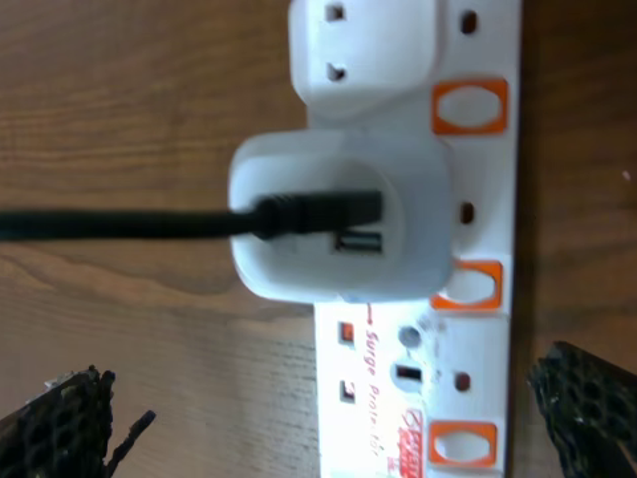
Input: Say the depth of the point at <216, 372>. In centimetres, please. Return JSON.
Output: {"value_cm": 21.9}
Input: Work out how far the point at <55, 274> is from the camera's viewpoint. In centimetres, please. Return JSON.
Output: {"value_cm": 26.8}
Input: Quick one: the point at <474, 302> nearer the lens than the point at <25, 267>? Return JSON.
Output: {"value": true}
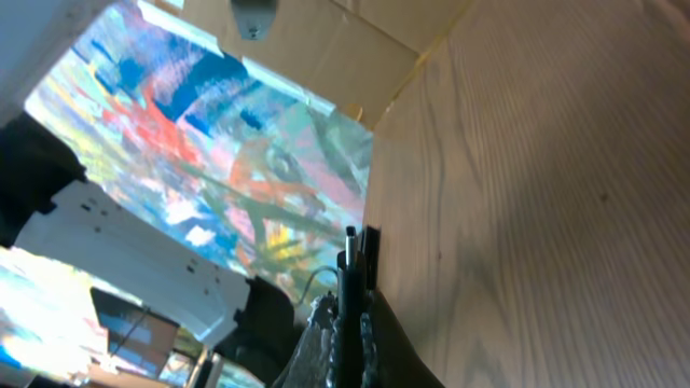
Input: Say the depth of the point at <377, 231>. In centimetres, please. Return JSON.
Output: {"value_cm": 54.9}
Input: Work out how far the point at <303, 257> is from the camera's viewpoint. In centimetres, please. Return JSON.
Output: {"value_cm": 129.7}
Input: Quick one: the point at <275, 184> nearer the lens than the point at <565, 33>? Return JSON.
Output: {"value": false}
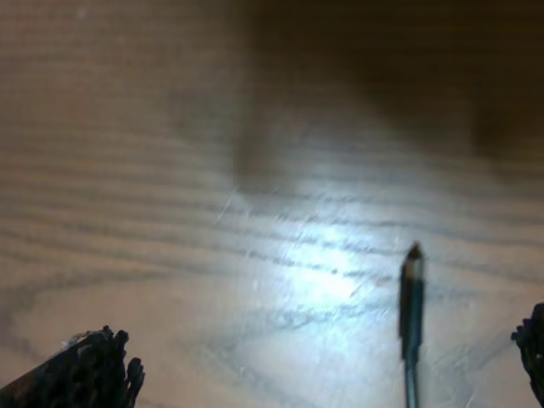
Input: Say the depth of the point at <115, 114>. In centimetres, please. Return JSON.
Output: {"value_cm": 15.2}
Input: Work out how far the point at <534, 342> is from the camera's viewpoint. In centimetres, please. Return JSON.
Output: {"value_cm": 8.2}
